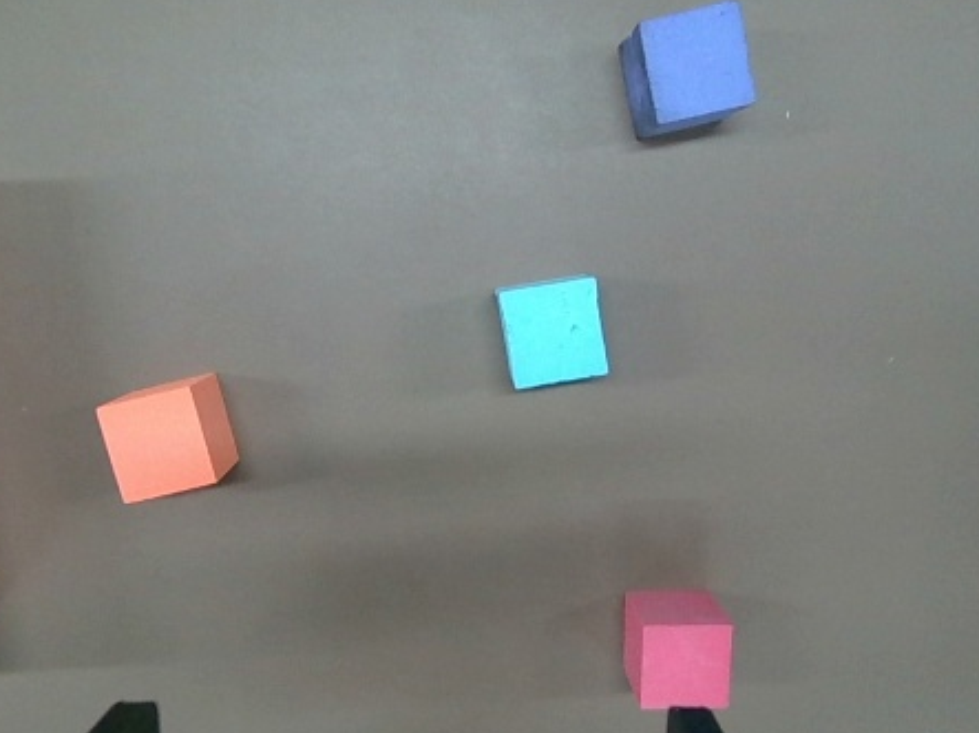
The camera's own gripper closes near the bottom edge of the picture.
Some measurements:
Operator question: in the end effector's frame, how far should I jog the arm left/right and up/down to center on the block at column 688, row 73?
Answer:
5.3 in to the right, then 8.7 in up
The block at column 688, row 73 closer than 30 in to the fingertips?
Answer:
yes
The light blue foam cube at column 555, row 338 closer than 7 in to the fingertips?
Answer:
no
